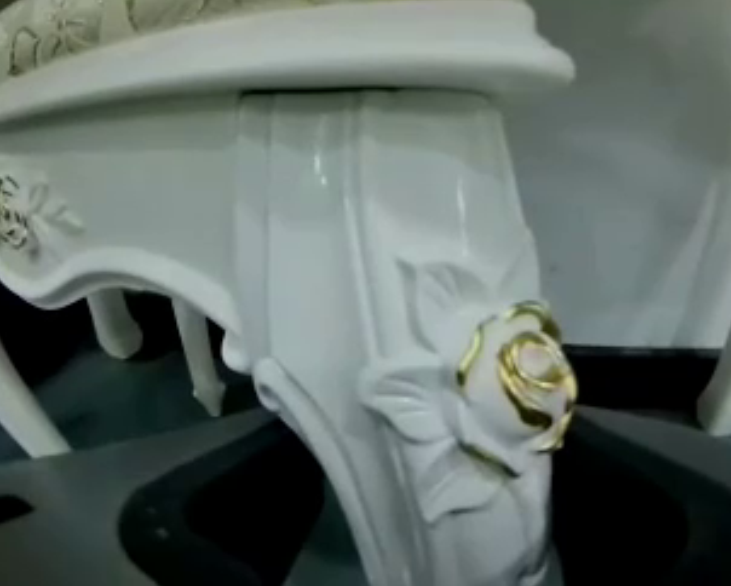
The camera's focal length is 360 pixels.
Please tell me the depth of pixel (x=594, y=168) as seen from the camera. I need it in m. 0.343 m
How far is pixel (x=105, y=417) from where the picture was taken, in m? 0.485 m
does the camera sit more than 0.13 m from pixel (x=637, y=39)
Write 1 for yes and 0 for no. 1
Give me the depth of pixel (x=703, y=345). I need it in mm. 385 mm
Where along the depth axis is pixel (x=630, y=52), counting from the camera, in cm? 27.2 cm
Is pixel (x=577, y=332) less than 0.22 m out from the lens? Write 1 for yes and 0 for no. 0
